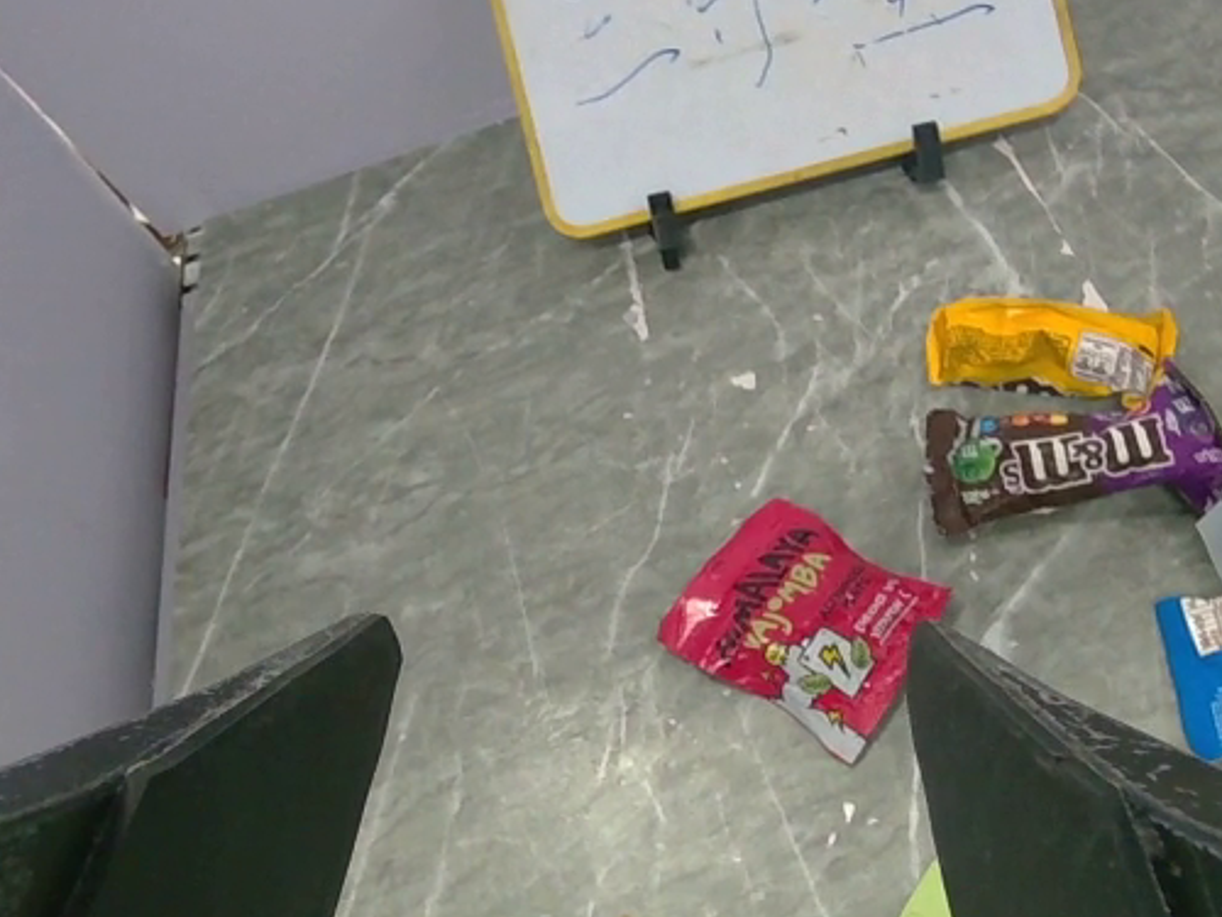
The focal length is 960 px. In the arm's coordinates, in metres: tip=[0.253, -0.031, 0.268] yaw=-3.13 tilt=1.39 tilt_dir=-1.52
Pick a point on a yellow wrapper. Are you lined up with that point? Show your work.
Yellow wrapper: at (1025, 346)
Going straight down, the gripper lands at: (814, 899)
Gap right in the picture: about 0.110 m
Gap up in the picture: about 0.229 m
Picture right, in the arm's axes = (cos(yaw), sin(yaw)) = (cos(-3.13), sin(-3.13)) = (-1.000, -0.012)
Picture up, in the arm's axes = (-sin(yaw), cos(yaw)) = (0.012, -1.000)
Move = gap right * picture right + gap up * picture up = 0.110 * (-1.000, -0.012) + 0.229 * (0.012, -1.000) = (-0.107, -0.230) m
New position = tip + move = (0.253, -0.031) + (-0.107, -0.230) = (0.146, -0.261) m
Length of the move = sqrt((-0.107)^2 + (-0.230)^2) = 0.254 m
Lined up (within 0.02 m)? 0.254 >= 0.02, so no
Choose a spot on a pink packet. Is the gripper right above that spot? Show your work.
Pink packet: at (788, 617)
Going straight down, the gripper lands at: (814, 899)
Gap right in the picture: about -0.005 m
Gap up in the picture: about 0.113 m
Picture right, in the arm's axes = (cos(yaw), sin(yaw)) = (cos(-3.13), sin(-3.13)) = (-1.000, -0.012)
Picture up, in the arm's axes = (-sin(yaw), cos(yaw)) = (0.012, -1.000)
Move = gap right * picture right + gap up * picture up = -0.005 * (-1.000, -0.012) + 0.113 * (0.012, -1.000) = (0.006, -0.113) m
New position = tip + move = (0.253, -0.031) + (0.006, -0.113) = (0.259, -0.144) m
Length of the move = sqrt(0.006^2 + (-0.113)^2) = 0.113 m
Lined up (within 0.02 m)? 0.113 >= 0.02, so no
